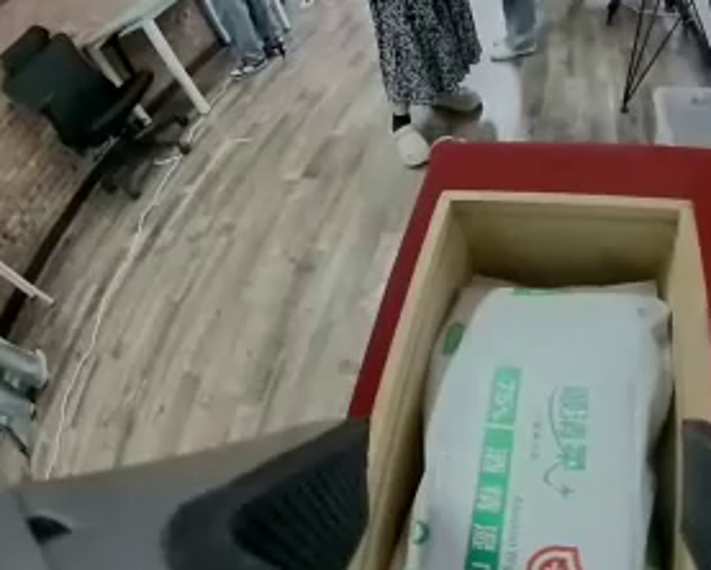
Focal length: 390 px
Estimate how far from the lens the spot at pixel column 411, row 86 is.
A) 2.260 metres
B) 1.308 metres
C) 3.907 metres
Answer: B
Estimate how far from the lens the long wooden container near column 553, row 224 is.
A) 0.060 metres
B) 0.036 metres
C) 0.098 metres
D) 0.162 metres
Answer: D
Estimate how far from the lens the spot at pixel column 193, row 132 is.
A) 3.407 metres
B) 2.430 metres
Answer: B
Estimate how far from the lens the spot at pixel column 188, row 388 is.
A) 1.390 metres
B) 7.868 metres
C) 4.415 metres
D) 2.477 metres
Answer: A
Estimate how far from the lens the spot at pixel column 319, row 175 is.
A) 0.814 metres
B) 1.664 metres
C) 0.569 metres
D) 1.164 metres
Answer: B
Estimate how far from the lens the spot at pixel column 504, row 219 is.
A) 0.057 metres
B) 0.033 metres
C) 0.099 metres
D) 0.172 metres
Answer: D
